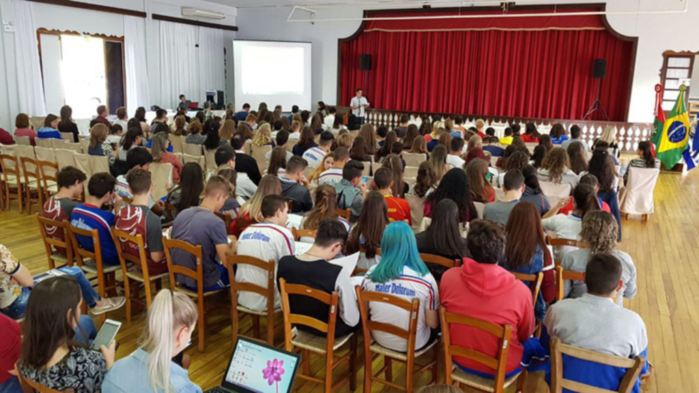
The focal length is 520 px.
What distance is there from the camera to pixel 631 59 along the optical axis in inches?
486

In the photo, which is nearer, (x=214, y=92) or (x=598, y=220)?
(x=598, y=220)

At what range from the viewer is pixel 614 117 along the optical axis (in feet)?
42.3

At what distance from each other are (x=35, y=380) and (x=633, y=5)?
13573 millimetres

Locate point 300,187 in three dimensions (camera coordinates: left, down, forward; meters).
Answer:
(0.47, -0.08, 5.01)

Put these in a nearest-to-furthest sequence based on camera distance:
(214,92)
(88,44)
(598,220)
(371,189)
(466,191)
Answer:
(598,220), (466,191), (371,189), (88,44), (214,92)

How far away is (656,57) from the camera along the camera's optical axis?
12016mm

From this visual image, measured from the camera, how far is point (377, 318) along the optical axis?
297cm

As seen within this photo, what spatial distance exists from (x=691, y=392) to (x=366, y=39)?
13575 millimetres

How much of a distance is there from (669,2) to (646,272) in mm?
8938

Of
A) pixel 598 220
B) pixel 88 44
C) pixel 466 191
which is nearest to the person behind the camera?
pixel 598 220

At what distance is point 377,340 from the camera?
306 cm

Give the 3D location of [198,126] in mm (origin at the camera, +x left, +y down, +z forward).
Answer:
(2394, -1113, 8344)

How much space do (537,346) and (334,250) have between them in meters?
1.23

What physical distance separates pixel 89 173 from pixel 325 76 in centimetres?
1033

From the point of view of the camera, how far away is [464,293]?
269cm

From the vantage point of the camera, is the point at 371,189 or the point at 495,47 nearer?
the point at 371,189

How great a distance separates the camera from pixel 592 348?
8.03 ft

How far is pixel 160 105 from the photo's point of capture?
14.3 meters

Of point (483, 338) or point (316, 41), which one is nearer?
point (483, 338)

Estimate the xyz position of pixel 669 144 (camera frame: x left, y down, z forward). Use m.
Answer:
(-5.66, -0.92, 9.28)

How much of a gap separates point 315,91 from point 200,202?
39.7 ft

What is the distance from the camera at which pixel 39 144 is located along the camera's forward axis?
25.8ft
